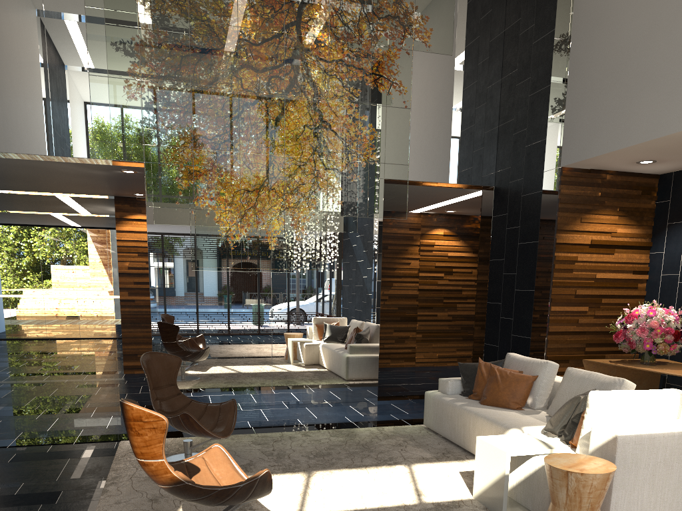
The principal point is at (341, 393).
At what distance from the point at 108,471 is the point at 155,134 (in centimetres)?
322

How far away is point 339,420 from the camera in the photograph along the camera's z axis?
21.2 feet

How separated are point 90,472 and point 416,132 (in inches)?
214

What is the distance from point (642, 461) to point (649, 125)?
329 cm

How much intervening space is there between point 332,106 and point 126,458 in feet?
13.2

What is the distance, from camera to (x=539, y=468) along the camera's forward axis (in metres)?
3.75

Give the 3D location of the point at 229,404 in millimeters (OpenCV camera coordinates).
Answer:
(-959, 94, 4938)

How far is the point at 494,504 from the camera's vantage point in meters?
3.89

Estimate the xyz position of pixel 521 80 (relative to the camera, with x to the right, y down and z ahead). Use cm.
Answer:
(215, -374, 684)

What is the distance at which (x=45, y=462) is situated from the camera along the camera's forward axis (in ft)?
15.8

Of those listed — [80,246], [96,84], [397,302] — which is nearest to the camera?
[96,84]

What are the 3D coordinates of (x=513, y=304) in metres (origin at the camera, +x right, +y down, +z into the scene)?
(2.15, -1.11, 7.17)

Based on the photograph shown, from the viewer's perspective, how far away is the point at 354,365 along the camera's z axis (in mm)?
7427

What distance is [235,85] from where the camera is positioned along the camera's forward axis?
5.59m

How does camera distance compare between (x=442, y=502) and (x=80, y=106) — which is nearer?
(x=442, y=502)

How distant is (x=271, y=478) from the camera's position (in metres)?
3.15

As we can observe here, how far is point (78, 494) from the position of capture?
4139 mm

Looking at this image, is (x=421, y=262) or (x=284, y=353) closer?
(x=284, y=353)

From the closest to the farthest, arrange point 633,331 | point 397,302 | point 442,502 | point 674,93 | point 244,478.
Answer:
point 244,478, point 442,502, point 674,93, point 633,331, point 397,302

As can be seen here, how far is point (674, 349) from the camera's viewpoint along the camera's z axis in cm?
582

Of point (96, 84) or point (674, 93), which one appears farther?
point (96, 84)

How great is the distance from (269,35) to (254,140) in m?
0.99

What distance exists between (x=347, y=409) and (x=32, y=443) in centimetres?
342
